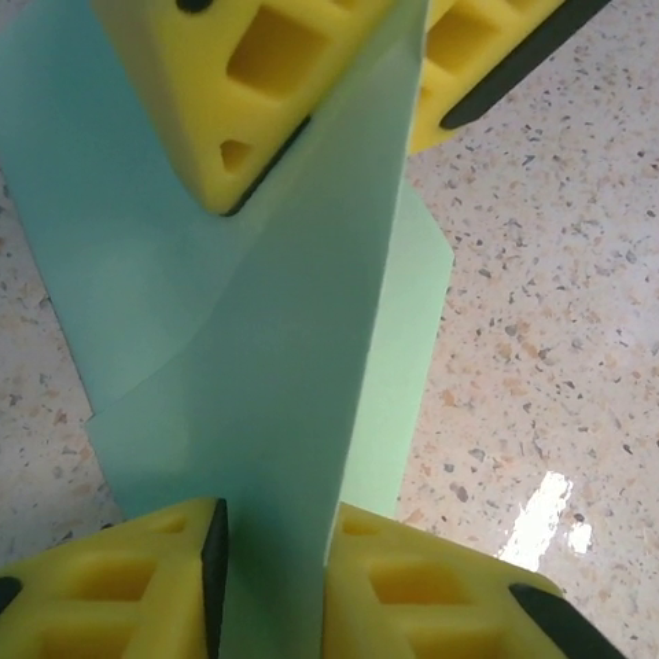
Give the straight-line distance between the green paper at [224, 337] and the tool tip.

About 3.4 cm from the green paper at [224, 337].

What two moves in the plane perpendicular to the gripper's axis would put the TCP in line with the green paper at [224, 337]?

The gripper should go 0.8 cm left and 2.6 cm up.

